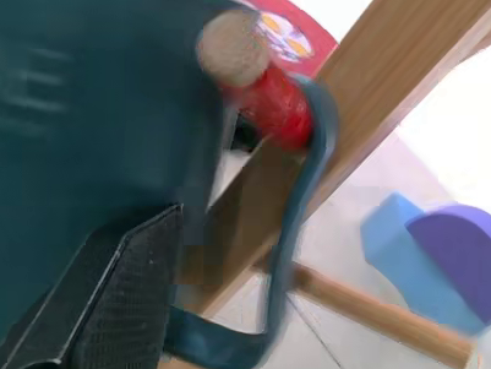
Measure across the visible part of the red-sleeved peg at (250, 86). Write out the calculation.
True size ≈ 1.1 cm
Opposite edges: (230, 99), (281, 69)
Size in the image = sqrt((281 - 230)^2 + (99 - 69)^2) = 59 px
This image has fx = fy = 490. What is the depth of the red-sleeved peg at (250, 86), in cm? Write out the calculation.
Distance = focal length * true size / size in the image = 490 * 1.1 / 59 = 9.1 cm
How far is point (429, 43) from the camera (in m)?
0.10
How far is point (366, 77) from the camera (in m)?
0.11
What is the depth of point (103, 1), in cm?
7.8
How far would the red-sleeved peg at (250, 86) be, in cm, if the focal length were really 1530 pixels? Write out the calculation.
Distance = focal length * true size / size in the image = 1530 * 1.1 / 59 = 28.5 cm
